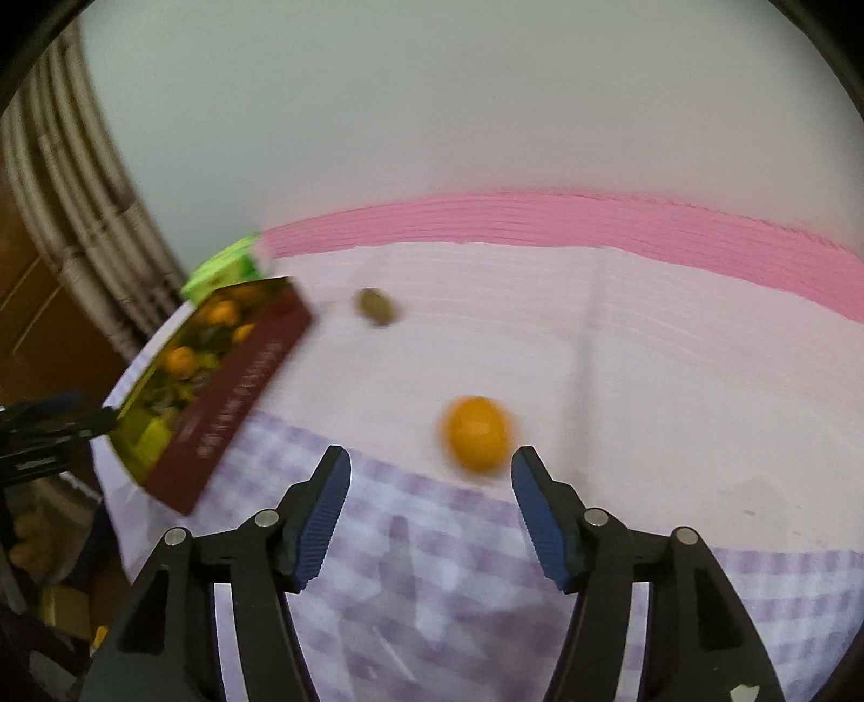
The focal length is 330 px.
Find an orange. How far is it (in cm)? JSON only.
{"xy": [475, 427], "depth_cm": 15.1}
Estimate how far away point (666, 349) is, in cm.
18.0
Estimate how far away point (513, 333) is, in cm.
22.9
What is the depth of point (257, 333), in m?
0.250
